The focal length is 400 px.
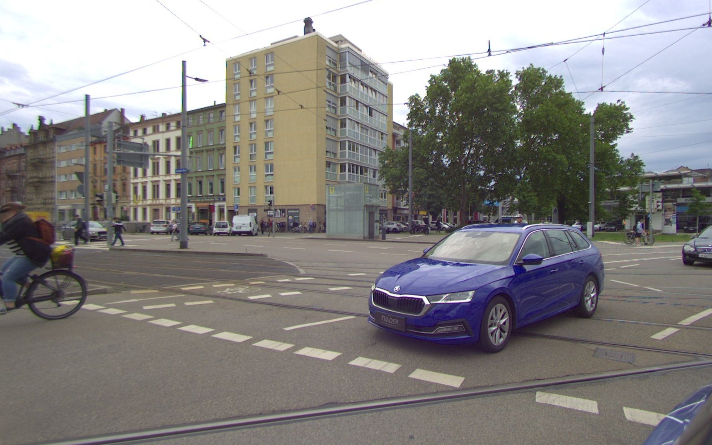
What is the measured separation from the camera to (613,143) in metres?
45.7

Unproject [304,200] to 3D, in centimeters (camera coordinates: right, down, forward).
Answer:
(-617, -258, 4733)

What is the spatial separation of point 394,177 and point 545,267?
130ft

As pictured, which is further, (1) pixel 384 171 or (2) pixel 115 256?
(1) pixel 384 171

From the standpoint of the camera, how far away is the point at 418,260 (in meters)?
5.77

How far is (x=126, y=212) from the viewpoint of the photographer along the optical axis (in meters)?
66.7

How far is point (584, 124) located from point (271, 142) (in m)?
36.8

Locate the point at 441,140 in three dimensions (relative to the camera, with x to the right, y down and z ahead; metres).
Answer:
(10.03, -9.25, 46.64)

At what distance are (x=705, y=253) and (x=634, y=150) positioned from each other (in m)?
47.0

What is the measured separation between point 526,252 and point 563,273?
0.55m

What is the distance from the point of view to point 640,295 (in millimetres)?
8078

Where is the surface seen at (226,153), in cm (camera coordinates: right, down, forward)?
(-1760, -904, 5419)

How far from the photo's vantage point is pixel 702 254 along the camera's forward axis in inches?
517

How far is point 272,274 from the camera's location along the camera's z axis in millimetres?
11552

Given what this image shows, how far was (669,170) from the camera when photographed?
234 ft

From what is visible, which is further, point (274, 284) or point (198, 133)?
point (198, 133)

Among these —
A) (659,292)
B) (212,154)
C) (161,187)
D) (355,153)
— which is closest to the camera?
(659,292)

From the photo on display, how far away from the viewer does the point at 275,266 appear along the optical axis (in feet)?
44.1

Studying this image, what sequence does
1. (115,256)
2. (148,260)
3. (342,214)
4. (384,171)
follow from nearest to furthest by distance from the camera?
(148,260) < (115,256) < (342,214) < (384,171)

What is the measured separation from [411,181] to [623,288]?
34.1 m

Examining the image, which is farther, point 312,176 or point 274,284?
point 312,176

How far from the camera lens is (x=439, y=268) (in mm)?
5106

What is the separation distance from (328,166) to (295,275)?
134ft
